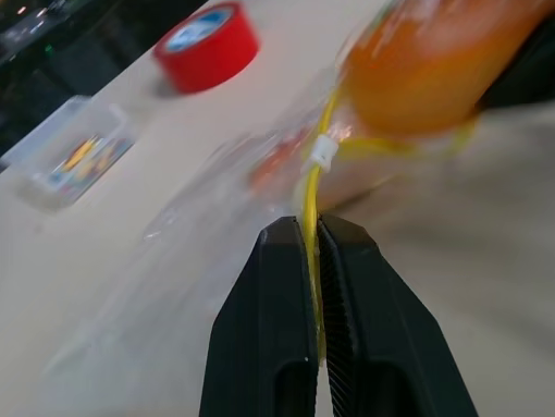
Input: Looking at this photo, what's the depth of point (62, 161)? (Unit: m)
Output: around 0.42 metres
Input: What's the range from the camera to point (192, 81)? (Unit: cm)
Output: around 42 centimetres
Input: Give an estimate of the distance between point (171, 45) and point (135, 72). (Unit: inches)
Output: around 6 inches
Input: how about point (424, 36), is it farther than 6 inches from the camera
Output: no
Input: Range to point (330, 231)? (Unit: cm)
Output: around 9 centimetres
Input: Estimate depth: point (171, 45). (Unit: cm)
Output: around 43 centimetres
